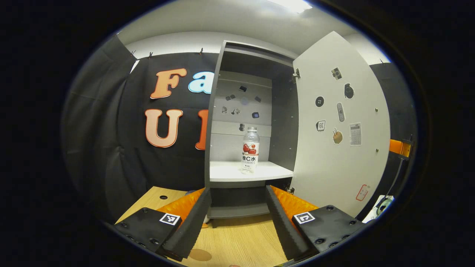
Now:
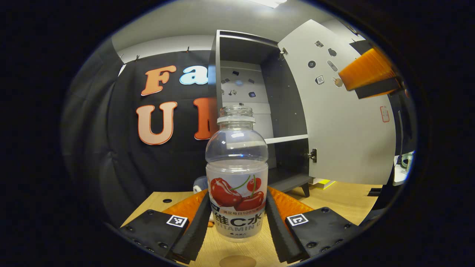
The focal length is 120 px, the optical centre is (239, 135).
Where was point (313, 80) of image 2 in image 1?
[314, 123]
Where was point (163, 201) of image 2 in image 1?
[160, 197]
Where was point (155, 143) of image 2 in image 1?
[159, 146]
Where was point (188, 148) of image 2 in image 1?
[189, 155]
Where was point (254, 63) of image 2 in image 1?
[266, 77]
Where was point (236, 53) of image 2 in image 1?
[246, 66]
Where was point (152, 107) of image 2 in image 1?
[159, 112]
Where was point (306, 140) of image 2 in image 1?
[290, 178]
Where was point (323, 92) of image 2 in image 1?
[319, 141]
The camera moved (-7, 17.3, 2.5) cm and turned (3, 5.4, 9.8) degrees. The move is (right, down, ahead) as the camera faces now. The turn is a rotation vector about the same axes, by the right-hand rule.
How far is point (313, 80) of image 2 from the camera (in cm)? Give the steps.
Match in image 1: (314, 123)
Lens distortion: too large to triangulate
Estimated depth ~ 35.4 cm
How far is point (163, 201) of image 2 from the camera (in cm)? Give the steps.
Match in image 1: (160, 197)
Lens distortion: too large to triangulate
Estimated depth ~ 47.3 cm
